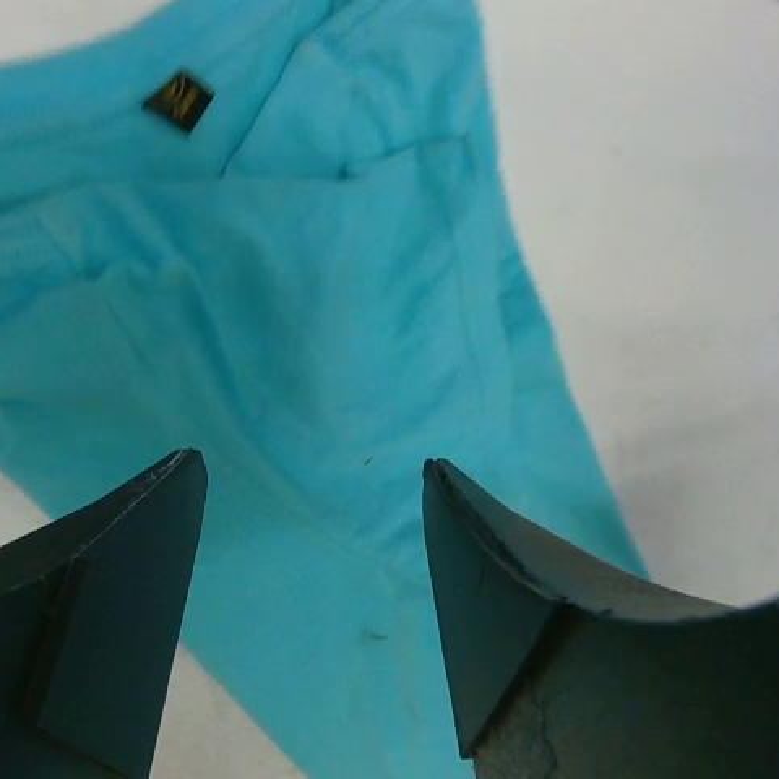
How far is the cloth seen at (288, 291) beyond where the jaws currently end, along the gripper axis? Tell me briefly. Around 9.7 cm forward.
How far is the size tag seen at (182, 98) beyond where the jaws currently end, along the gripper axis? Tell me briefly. Around 12.4 cm forward.
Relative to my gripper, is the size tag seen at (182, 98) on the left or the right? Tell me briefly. From what I can see, left.
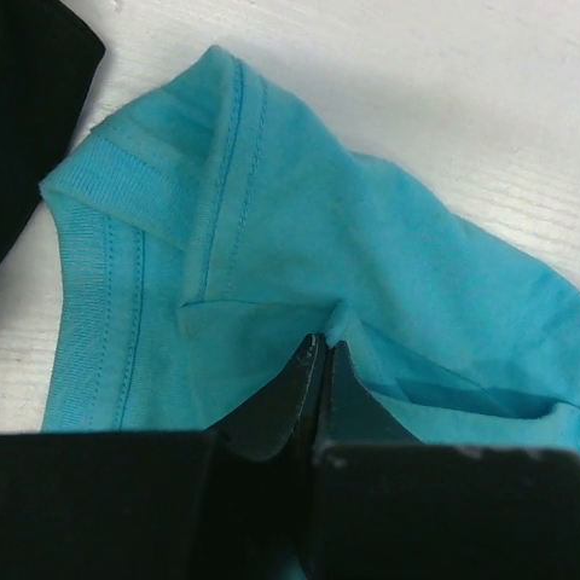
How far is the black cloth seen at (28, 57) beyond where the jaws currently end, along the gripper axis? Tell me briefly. Around 2.3 cm forward.
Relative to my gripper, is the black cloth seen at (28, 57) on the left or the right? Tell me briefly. From what I can see, left.
